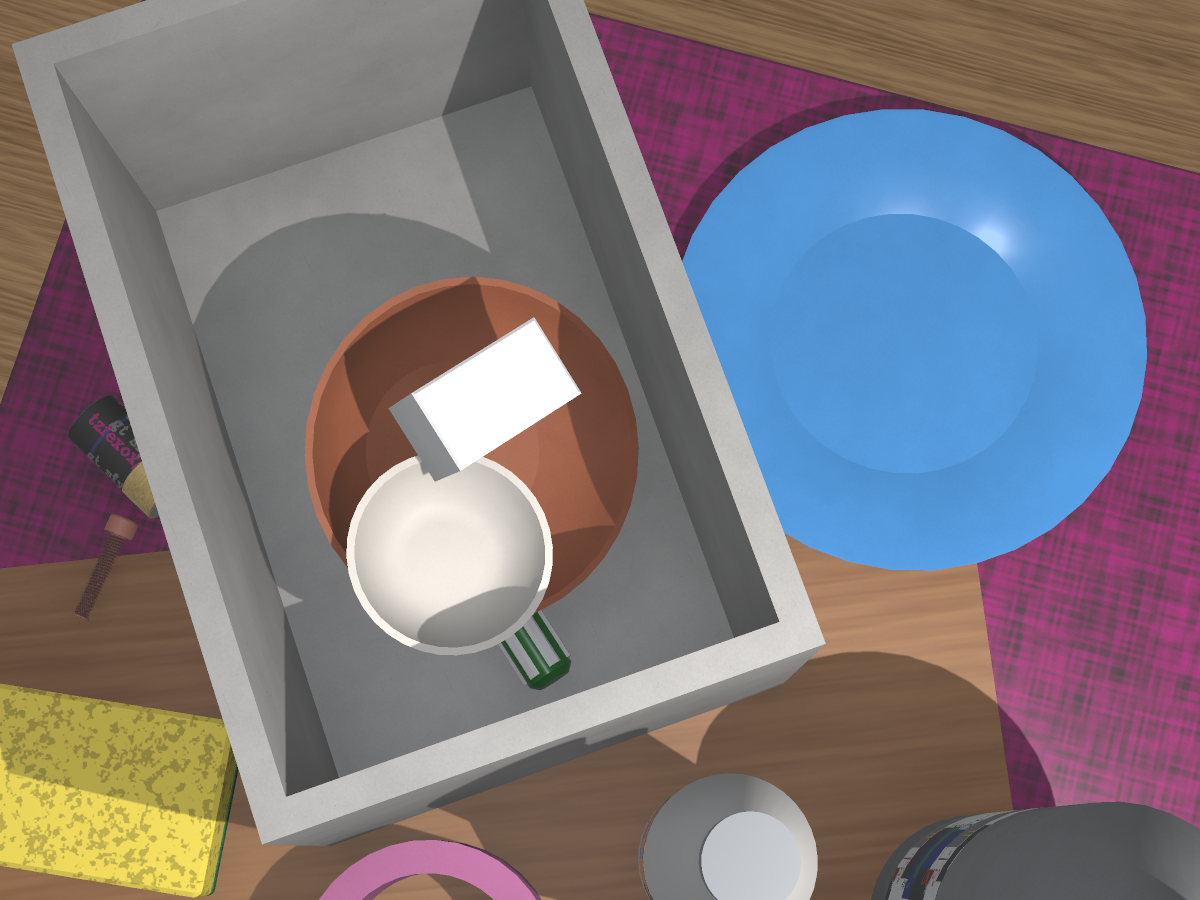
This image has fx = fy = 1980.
Prompt: Calculate the distance from the point at 1091,414 to the block located at 485,400. Report lengths in millimeters. Just the number.
Response: 278

Prompt: Tell me the distance from the viewpoint to the bowl located at 449,556. Report lengths in millimeters. Just the number.
Response: 784

Prompt: Taking 1500 millimeters as the threshold, is the bolt located at 93,588 beyond it from the camera? Answer yes or no.
Response: no

Prompt: What's the range from the camera to the bottle located at 729,845 (millimeters)? Just the number.
Response: 596

Prompt: Work out how far the point at 475,526 is from the camera's viewpoint. Report lengths in millimeters. Just the number.
Response: 788

